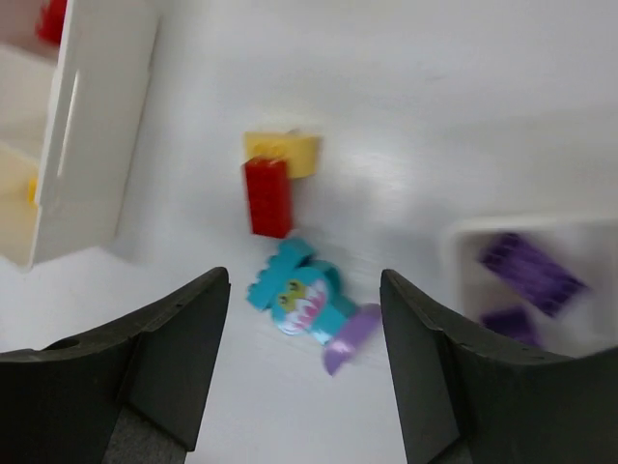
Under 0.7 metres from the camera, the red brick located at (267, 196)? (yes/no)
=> Yes.
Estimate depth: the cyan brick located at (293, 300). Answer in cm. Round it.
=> 31 centimetres.
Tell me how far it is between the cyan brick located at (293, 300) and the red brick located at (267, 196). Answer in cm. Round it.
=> 9 centimetres.
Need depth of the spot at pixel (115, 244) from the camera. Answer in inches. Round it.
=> 16 inches.
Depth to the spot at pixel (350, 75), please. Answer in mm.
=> 305 millimetres.
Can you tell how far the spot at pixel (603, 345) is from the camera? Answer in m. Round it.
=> 0.26 metres.
